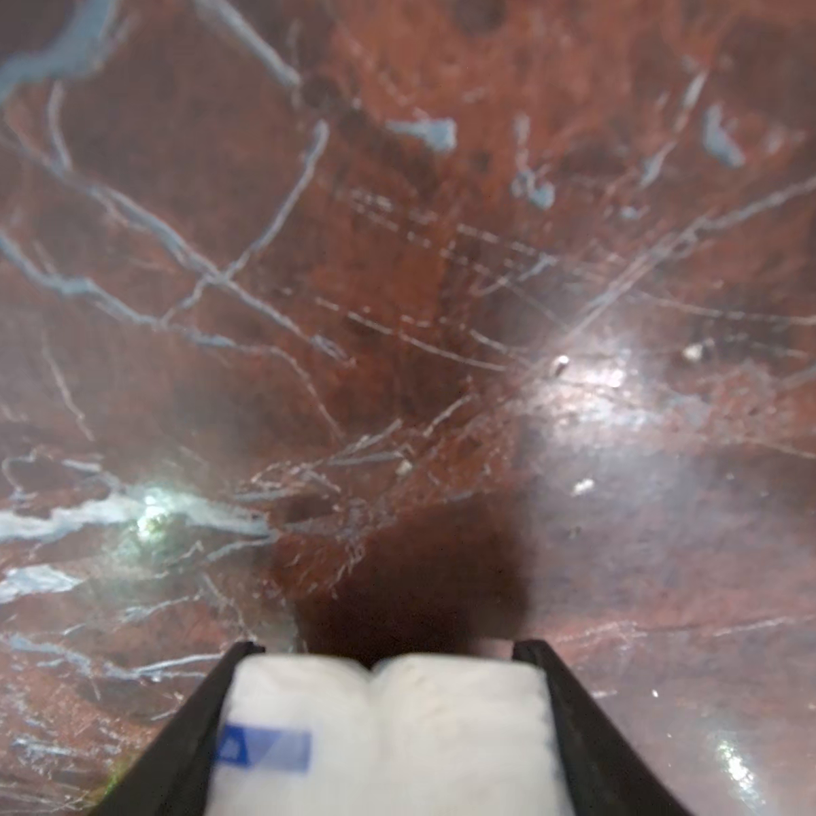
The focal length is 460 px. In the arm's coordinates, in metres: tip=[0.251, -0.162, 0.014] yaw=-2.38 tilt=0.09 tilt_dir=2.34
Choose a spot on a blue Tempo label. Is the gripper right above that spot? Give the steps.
Blue Tempo label: pixel (275, 749)
Spot straight below the gripper: (388, 637)
Gap right in the image ≈ -0.018 m
Gap up in the image ≈ 0.014 m (measured in the arm's xy plane; from this camera angle, the point appears below the landing spot)
Image right, in the arm's axes = (cos(yaw), sin(yaw)) = (cos(-2.38), sin(-2.38)) = (-0.724, -0.690)
Image up, in the arm's axes = (-sin(yaw), cos(yaw)) = (0.690, -0.724)
Move = gap right · image right + gap up · image up = -0.018 · (-0.724, -0.690) + 0.014 · (0.690, -0.724) = (0.023, 0.002) m
Target = tip + move = (0.251, -0.162) + (0.023, 0.002) = (0.274, -0.160) m
Distance to move = √(0.023² + 0.002²) = 0.023 m
Lined up (within 0.02 m)? 0.023 ≥ 0.02, so no
